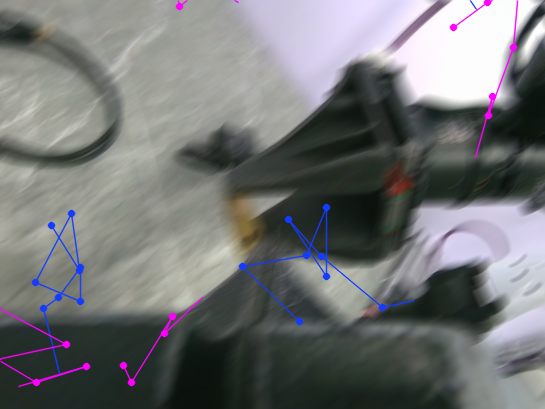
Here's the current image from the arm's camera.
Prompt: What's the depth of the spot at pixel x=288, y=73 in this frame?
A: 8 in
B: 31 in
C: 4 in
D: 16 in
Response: B

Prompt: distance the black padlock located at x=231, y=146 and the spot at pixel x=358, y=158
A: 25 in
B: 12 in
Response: B

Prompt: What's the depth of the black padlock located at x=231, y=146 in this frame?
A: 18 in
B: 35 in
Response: A

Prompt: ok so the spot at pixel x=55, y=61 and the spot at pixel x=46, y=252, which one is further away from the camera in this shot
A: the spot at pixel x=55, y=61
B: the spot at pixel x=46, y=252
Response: A

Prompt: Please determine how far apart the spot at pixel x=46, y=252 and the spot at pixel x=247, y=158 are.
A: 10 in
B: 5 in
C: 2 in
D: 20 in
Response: A

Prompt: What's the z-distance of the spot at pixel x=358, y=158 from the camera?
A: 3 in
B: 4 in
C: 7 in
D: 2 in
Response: C

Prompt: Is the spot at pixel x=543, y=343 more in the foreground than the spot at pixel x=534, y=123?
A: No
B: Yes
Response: A

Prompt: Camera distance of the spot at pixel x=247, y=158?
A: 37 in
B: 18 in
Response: B

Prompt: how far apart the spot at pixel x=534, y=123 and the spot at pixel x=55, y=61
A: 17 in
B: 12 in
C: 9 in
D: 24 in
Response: A

